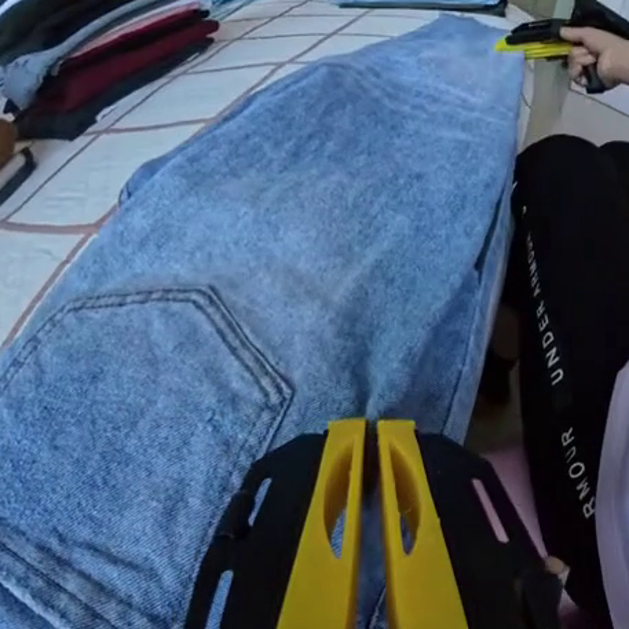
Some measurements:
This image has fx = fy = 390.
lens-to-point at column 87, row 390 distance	19.1 cm
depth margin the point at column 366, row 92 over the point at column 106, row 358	20.9 cm
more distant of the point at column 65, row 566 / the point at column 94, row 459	the point at column 94, row 459
